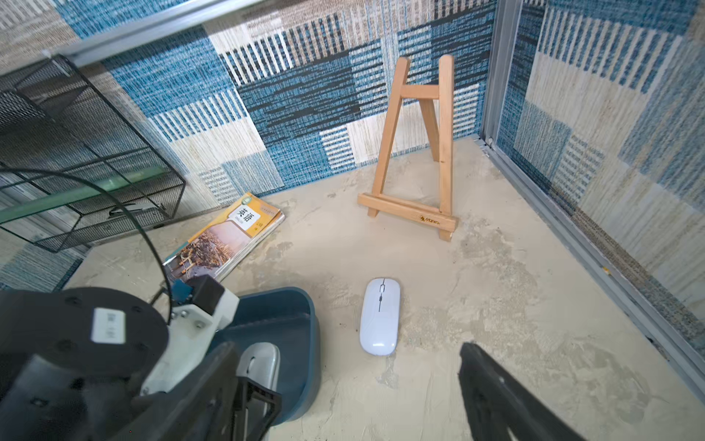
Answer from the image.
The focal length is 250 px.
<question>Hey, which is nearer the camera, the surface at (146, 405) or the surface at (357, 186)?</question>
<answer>The surface at (146, 405) is closer.</answer>
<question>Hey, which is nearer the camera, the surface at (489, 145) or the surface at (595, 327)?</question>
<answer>The surface at (595, 327) is closer.</answer>
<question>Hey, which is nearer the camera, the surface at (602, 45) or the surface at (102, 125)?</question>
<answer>The surface at (602, 45) is closer.</answer>
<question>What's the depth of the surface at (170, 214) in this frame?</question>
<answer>Approximately 59.8 centimeters.</answer>
